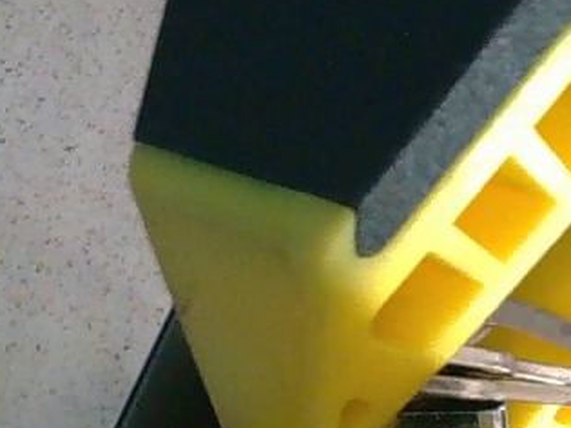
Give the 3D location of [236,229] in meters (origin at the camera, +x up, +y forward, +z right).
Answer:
(-0.001, 0.063, -0.004)

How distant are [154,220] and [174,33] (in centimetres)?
2.2

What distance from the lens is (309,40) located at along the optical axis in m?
0.064

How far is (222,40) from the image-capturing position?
73mm

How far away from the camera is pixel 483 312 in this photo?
6.8cm

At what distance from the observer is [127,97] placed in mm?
408

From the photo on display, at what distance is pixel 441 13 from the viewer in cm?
5.4

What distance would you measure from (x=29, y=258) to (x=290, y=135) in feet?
0.981

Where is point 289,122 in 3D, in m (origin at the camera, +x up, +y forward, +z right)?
(0.008, 0.062, 0.000)

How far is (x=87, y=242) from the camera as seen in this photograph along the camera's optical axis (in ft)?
1.143

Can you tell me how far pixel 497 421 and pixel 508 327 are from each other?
0.043 feet

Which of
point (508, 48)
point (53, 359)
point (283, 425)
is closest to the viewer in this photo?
point (508, 48)

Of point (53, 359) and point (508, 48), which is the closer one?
point (508, 48)

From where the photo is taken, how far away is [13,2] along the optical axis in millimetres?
424

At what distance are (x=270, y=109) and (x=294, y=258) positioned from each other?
1.5 cm

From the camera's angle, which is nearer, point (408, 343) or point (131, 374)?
point (408, 343)

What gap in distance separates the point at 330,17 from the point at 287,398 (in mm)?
36

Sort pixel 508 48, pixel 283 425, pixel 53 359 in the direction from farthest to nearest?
pixel 53 359 → pixel 283 425 → pixel 508 48

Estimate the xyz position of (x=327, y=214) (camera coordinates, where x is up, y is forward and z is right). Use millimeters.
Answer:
(0, 56, 3)

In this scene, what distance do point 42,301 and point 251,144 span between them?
284 millimetres

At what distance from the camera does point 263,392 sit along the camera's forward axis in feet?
0.235

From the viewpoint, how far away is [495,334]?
9.4 centimetres
